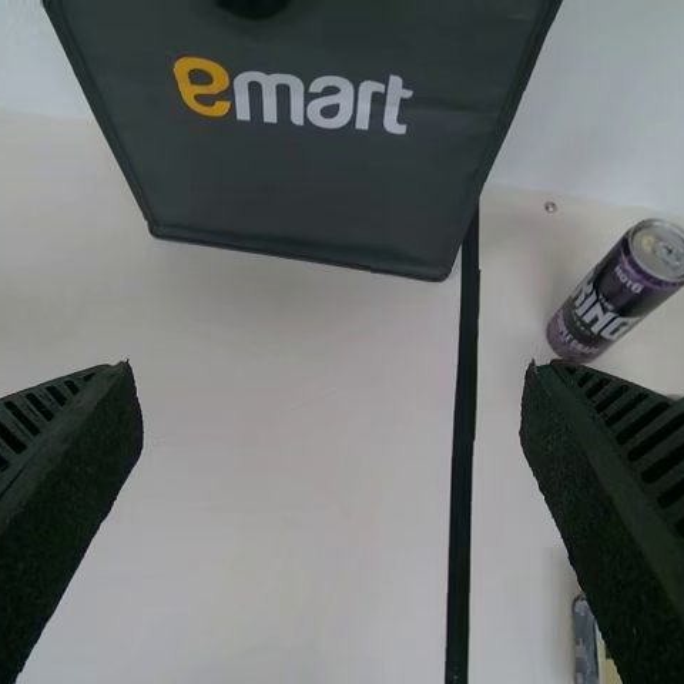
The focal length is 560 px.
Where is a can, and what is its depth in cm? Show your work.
Position in the image: (653, 260)
Edge pixels: (598, 265), (643, 318)
Span in pixels = sqrt((643 - 598)^2 + (318 - 265)^2) = 70 px
Physical span ≈ 5.5 cm
Depth = focal length * physical span / span in pixels = 560 * 5.5 / 70 = 44.0 cm
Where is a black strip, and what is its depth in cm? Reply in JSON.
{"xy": [466, 366], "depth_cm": 51.5}
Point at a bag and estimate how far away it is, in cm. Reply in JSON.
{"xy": [331, 131], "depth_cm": 38.2}
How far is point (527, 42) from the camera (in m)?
0.318
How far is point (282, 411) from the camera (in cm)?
47.9
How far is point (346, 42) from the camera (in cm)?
32.0
